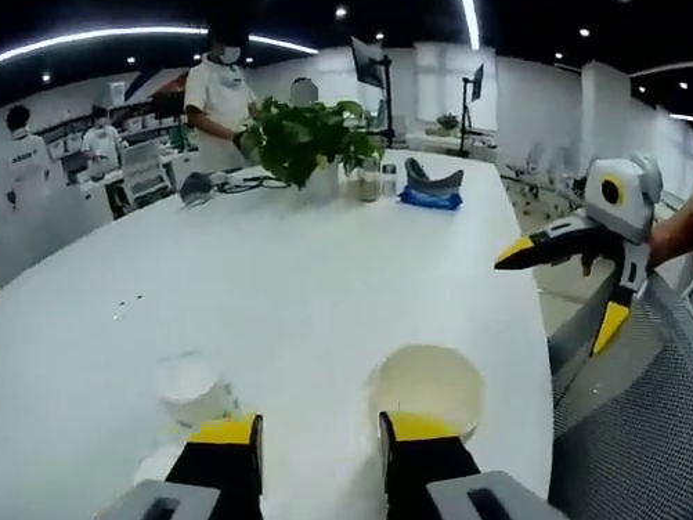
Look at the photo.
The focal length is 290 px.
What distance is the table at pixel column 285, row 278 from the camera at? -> approximately 45.8 centimeters
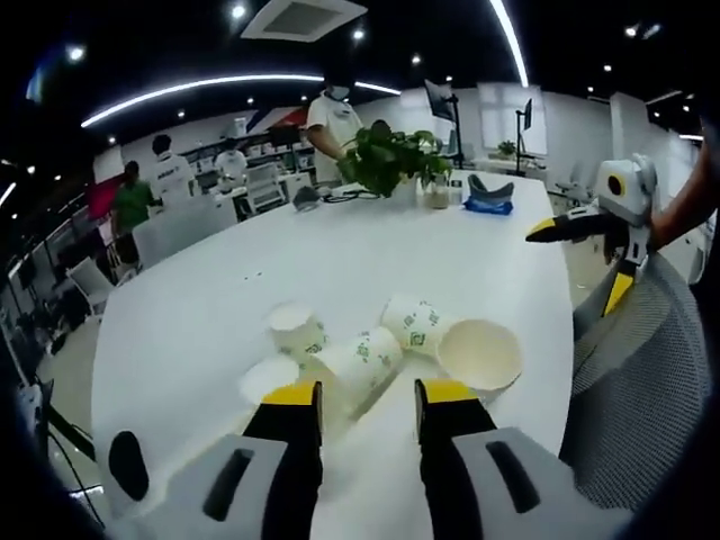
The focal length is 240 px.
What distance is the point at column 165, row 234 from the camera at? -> approximately 74.7 centimeters
